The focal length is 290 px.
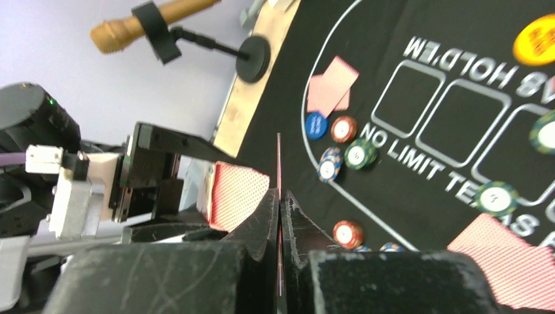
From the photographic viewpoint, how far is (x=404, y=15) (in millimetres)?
410

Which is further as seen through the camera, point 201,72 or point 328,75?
point 201,72

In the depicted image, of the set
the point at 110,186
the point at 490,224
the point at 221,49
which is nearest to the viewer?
the point at 110,186

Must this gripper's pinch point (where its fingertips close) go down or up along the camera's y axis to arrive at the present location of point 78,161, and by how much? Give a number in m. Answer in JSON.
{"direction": "up", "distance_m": 0.026}

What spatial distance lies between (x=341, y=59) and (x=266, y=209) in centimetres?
43.3

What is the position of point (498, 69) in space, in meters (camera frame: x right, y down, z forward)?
(0.253, -0.107, 0.329)

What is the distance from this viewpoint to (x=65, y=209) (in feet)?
0.63

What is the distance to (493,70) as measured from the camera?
332 millimetres

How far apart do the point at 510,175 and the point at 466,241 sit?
0.09 meters

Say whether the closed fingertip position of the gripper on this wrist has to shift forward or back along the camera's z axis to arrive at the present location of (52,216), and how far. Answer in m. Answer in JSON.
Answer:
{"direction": "forward", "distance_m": 0.047}

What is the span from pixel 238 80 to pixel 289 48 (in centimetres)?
17.2

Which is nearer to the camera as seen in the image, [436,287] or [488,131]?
[436,287]

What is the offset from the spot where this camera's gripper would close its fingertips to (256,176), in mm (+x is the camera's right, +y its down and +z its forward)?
(-21, -12, 104)

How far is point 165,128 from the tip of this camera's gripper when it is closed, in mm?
169

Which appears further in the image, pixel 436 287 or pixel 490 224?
pixel 490 224

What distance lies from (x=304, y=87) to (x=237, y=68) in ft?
0.68

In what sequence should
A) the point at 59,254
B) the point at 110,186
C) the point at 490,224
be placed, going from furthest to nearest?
the point at 59,254 → the point at 490,224 → the point at 110,186

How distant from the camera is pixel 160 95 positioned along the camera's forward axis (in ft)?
2.23

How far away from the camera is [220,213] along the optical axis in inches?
11.31

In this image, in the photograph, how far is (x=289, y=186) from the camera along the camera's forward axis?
0.56 meters

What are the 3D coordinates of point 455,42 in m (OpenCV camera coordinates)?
(0.222, -0.153, 0.362)

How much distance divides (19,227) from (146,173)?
154mm

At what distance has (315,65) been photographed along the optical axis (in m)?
0.53

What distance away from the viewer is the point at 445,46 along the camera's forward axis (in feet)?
1.22

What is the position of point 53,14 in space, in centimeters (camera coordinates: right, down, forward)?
(-39.9, -25.6, 48.9)

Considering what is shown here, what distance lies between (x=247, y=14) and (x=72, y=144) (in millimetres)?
518

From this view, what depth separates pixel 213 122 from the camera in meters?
0.81
